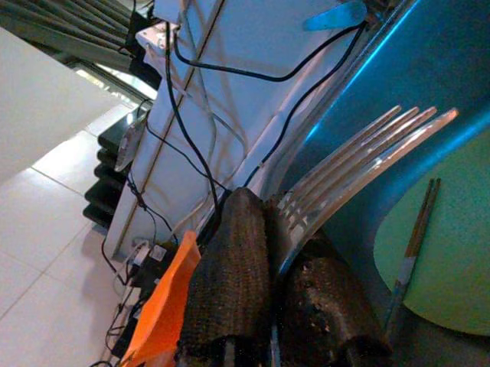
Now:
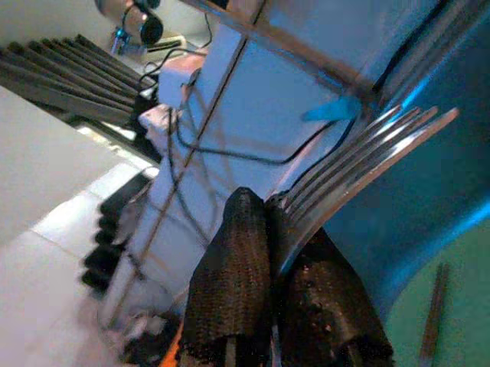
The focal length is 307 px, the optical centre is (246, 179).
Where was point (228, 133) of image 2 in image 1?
[228, 52]
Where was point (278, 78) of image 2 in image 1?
out of view
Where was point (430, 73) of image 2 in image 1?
out of view
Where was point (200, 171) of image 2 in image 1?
[199, 96]
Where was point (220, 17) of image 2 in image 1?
out of view
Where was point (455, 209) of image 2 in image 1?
[453, 124]
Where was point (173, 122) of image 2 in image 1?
[171, 43]
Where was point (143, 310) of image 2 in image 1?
[145, 241]
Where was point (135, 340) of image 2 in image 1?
[138, 266]
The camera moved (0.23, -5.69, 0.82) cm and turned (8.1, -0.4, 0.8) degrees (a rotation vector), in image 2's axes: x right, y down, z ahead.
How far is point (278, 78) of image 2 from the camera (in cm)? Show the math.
Same point in image 1: out of view, so can't triangulate
Depth ≈ 44.6 cm
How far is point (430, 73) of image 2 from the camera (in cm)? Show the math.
Same point in image 1: out of view, so can't triangulate
Depth ≈ 32.7 cm
